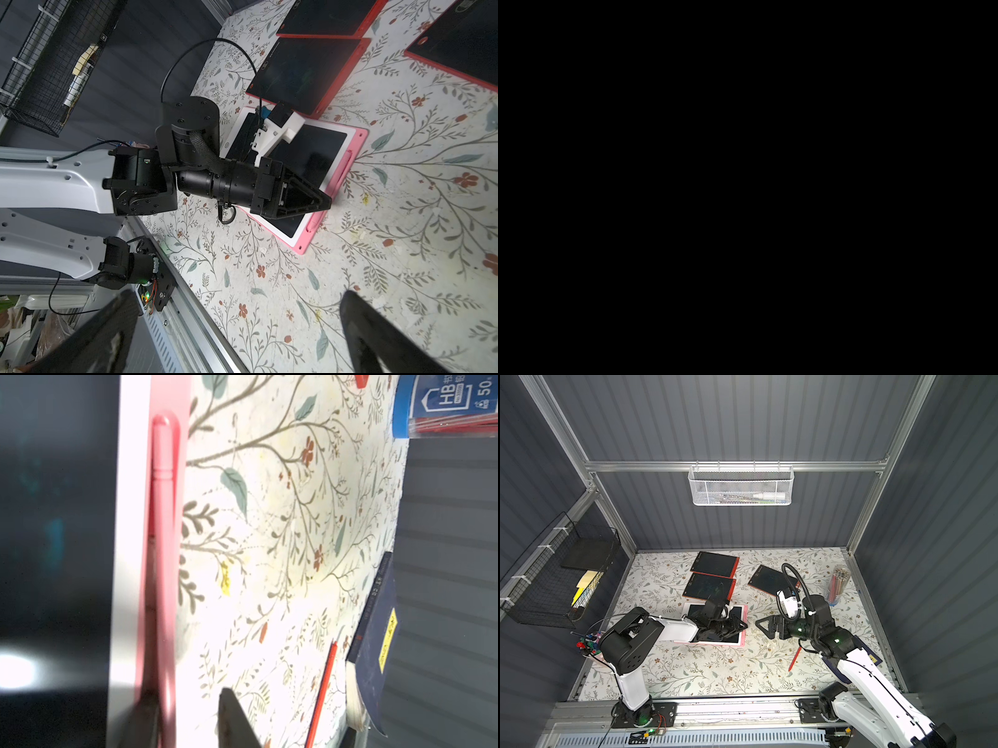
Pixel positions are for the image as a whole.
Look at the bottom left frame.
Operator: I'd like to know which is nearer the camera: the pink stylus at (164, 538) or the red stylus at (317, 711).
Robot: pink stylus
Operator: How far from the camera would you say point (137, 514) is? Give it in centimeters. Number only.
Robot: 7.4
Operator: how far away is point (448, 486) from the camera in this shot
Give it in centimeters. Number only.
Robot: 55.7
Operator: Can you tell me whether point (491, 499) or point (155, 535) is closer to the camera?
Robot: point (155, 535)
